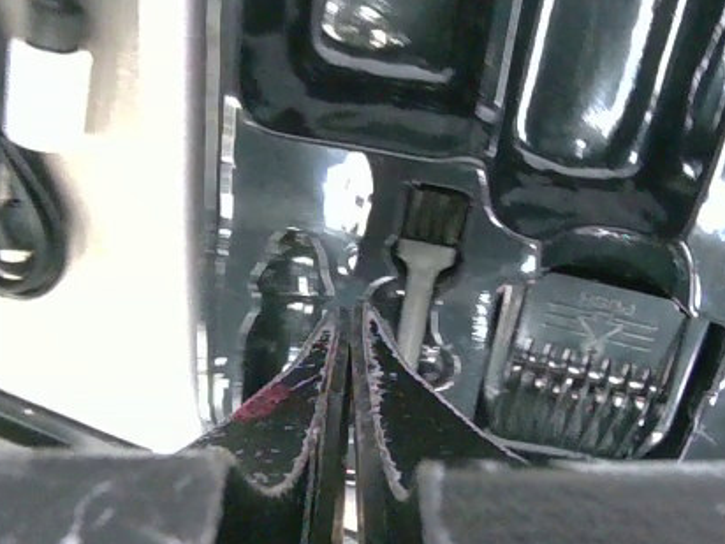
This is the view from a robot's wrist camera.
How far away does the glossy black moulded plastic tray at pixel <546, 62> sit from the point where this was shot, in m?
0.154 m
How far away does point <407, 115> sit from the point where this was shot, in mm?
162 mm
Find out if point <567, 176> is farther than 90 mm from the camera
yes
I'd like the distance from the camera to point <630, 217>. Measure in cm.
15.8 cm
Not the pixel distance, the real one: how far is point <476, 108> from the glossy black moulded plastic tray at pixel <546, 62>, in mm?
19 mm
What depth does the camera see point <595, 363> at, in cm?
16.9 cm
